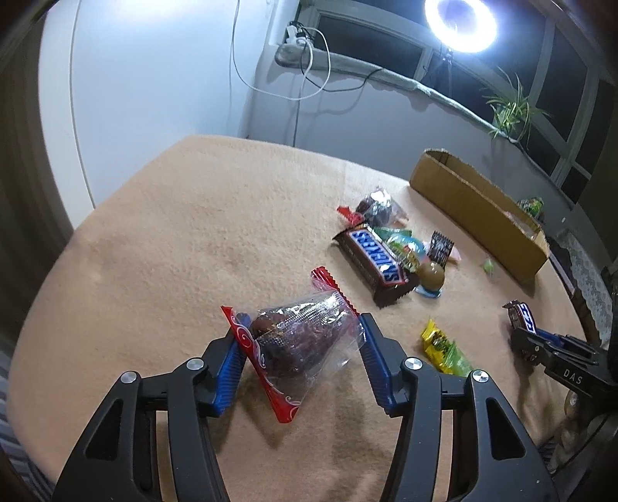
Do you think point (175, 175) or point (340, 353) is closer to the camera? Point (340, 353).
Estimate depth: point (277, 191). Roughly 0.245 m.
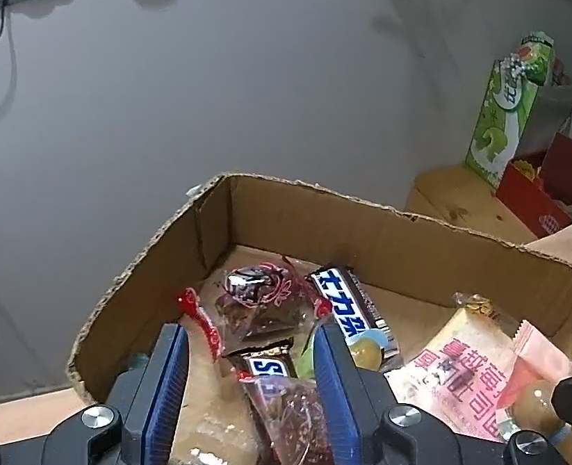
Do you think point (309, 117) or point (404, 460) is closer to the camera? Point (404, 460).
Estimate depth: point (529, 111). Roughly 0.680 m.
